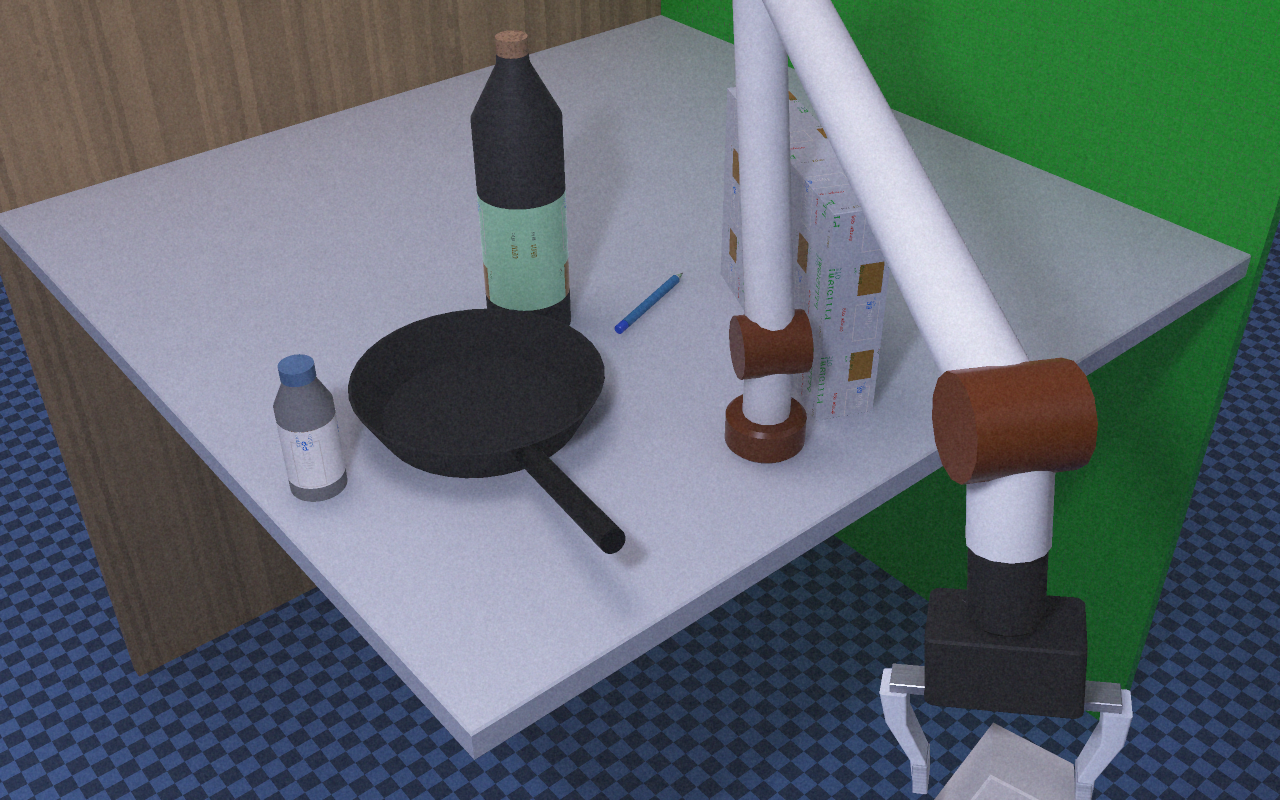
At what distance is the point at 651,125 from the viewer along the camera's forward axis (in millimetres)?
1787

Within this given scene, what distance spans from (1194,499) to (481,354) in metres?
1.606

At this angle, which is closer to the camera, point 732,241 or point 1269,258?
point 732,241

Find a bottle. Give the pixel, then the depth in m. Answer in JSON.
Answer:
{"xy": [521, 186], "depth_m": 1.246}

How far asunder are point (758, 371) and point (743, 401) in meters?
0.060

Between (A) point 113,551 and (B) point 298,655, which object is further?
(B) point 298,655

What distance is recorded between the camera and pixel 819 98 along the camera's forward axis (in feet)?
2.792

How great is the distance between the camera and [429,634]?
1.019m

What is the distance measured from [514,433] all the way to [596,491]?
0.112m

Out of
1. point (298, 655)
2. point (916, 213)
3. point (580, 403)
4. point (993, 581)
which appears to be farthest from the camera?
point (298, 655)

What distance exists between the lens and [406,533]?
1115 mm

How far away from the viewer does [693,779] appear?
1.894 m

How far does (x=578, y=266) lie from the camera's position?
1479 mm

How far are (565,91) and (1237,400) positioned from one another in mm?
1583

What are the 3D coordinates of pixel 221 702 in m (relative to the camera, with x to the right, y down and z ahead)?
(-0.647, 0.467, 2.015)

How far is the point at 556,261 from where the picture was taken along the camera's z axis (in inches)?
51.64

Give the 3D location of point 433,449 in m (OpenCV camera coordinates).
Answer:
(-0.190, 0.046, 1.202)

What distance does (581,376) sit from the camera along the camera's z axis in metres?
1.268
